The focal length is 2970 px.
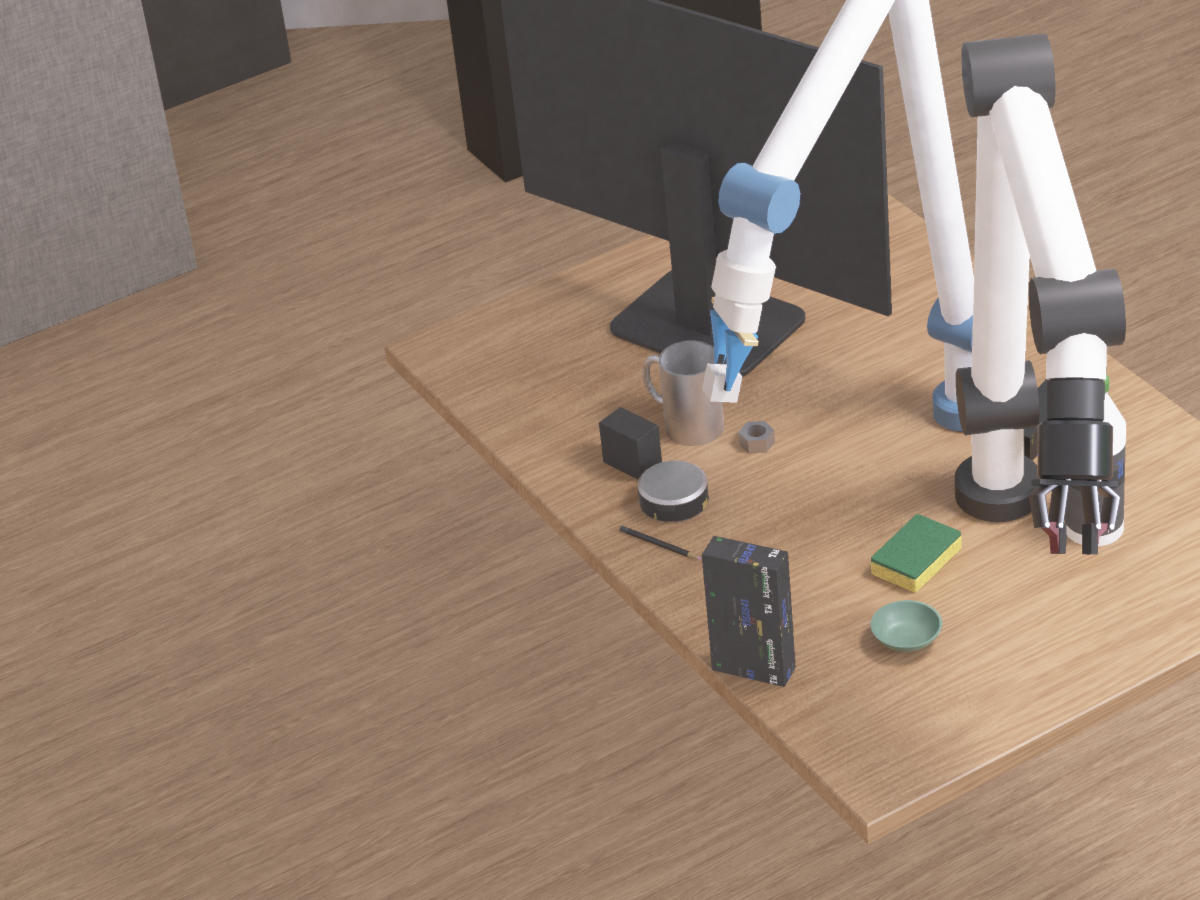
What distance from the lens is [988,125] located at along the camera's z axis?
3139mm

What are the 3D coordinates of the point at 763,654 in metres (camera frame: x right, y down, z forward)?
(0.183, 0.229, 3.329)

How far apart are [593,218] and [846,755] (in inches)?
103.36

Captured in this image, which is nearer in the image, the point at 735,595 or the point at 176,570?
the point at 735,595

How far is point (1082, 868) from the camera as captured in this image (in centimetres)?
429.5

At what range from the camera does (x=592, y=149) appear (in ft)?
12.64

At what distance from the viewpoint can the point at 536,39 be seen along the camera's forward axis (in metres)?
3.80

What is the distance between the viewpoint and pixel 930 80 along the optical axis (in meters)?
3.32

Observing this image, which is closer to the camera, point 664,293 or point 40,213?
point 664,293

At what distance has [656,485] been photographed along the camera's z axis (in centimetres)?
359.8

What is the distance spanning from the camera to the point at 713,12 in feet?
19.45

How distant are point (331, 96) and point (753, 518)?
2832 millimetres

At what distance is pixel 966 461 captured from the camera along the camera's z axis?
3.58m

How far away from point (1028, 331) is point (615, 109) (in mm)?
604

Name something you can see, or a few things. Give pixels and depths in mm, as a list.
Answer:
- sponge (916, 552): 3469 mm
- nut (756, 437): 3678 mm

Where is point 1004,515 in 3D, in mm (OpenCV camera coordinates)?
(480, 78, 3528)

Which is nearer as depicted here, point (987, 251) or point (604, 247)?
point (987, 251)

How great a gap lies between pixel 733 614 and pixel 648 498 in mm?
314
